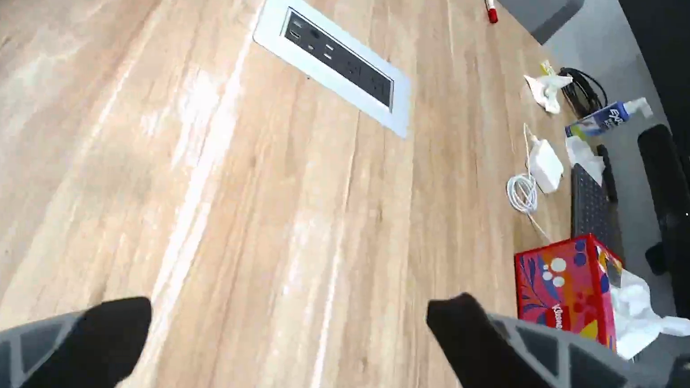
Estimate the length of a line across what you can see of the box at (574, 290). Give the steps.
Physical size ≈ 12.5 cm
Endpoints: (516, 285), (609, 293)
Apparent size = √((609 - 516)² + (293 - 285)²) = 93 px
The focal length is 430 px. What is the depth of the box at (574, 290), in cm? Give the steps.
Distance = focal length · physical size / apparent size = 430 · 12.5 / 93 = 57.8 cm
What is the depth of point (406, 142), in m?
0.586
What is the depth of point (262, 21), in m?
0.512
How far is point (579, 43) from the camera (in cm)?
130.9
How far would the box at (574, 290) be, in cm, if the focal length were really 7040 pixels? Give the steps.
Distance = focal length · physical size / apparent size = 7040 · 12.5 / 93 = 946.2 cm
